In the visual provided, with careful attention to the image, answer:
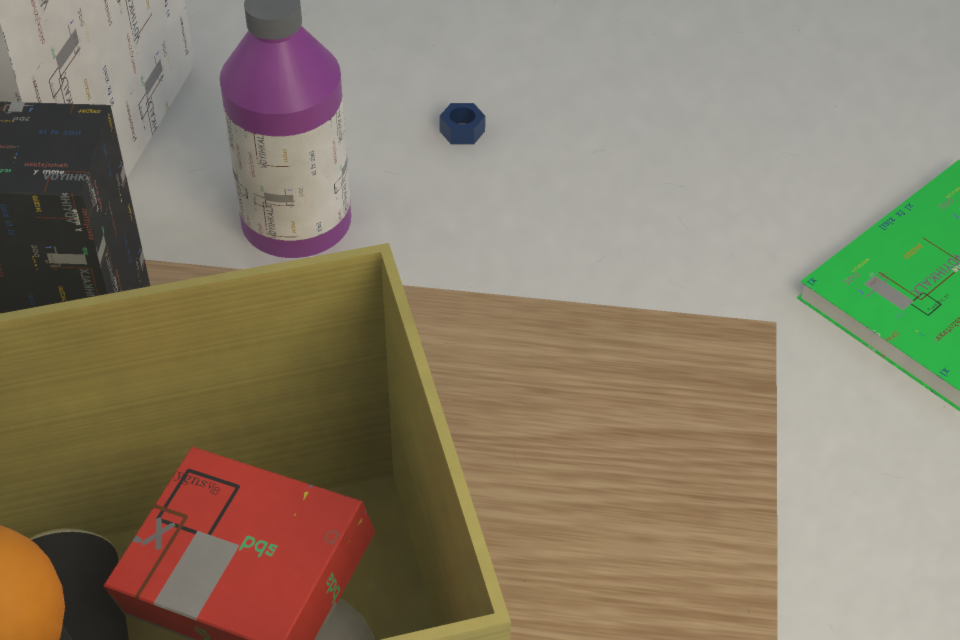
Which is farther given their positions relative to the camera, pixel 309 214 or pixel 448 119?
pixel 448 119

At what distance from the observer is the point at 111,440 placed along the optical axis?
2.375 ft

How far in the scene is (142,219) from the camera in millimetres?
935

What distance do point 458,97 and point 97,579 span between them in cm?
44.1

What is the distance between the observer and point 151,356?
0.69 meters

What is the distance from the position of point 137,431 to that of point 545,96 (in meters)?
0.41

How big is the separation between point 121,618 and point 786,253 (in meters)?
0.45

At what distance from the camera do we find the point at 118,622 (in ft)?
2.30

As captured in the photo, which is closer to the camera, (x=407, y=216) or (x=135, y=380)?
(x=135, y=380)

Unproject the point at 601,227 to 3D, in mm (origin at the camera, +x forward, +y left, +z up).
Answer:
(934, -74, 57)

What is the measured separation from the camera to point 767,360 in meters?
0.86

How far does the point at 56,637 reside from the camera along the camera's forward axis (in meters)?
0.61

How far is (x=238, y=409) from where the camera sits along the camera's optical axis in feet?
2.40

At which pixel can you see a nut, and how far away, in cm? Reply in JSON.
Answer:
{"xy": [459, 130], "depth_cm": 97.5}

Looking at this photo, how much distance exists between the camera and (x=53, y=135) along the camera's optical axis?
731 millimetres

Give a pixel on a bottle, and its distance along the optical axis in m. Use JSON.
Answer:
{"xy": [286, 134], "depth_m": 0.843}

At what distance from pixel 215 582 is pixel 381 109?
1.463 ft

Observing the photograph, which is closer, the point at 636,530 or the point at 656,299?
the point at 636,530

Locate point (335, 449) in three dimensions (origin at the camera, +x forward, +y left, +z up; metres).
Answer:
(0.774, 0.073, -0.066)
